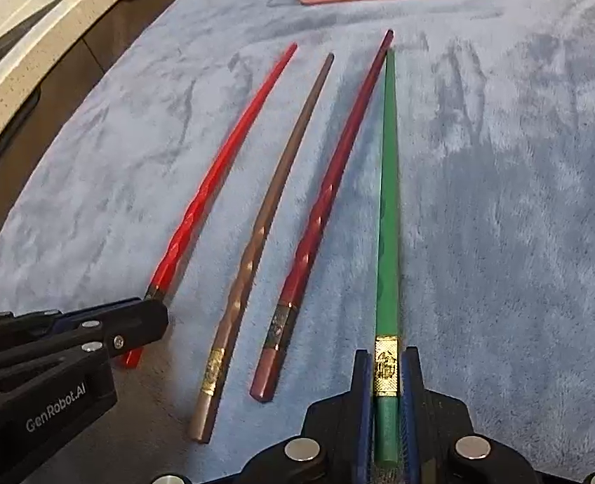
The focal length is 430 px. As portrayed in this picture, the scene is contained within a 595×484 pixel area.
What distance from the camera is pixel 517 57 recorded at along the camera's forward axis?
21.6 cm

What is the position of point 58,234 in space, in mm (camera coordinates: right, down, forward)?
(-174, -7, 280)

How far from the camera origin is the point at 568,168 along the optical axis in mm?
164

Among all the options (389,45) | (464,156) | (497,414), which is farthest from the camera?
(389,45)

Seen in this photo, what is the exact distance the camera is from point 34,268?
0.889ft

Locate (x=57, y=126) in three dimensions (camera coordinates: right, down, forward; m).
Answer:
(-0.315, -0.146, 0.485)

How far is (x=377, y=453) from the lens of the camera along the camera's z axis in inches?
4.23

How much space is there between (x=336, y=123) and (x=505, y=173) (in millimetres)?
97

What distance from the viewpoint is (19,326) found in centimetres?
15.1

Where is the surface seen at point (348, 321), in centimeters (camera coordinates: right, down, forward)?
(1.9, 3.1, 16.5)

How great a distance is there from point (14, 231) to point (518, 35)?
1.336ft

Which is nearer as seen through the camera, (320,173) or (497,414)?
(497,414)

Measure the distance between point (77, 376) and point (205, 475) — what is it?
7.5cm

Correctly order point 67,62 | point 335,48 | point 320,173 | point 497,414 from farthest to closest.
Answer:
point 67,62
point 335,48
point 320,173
point 497,414

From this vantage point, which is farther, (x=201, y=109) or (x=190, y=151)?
(x=201, y=109)

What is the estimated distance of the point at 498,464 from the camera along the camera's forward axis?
0.062m

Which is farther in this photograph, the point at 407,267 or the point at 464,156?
the point at 464,156

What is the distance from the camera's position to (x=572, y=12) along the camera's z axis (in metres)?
0.227

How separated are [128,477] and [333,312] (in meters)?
0.118

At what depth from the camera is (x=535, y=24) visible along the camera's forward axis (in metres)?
0.230

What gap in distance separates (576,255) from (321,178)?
0.405 ft

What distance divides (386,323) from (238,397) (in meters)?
0.070

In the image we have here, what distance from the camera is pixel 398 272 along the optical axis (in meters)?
0.168
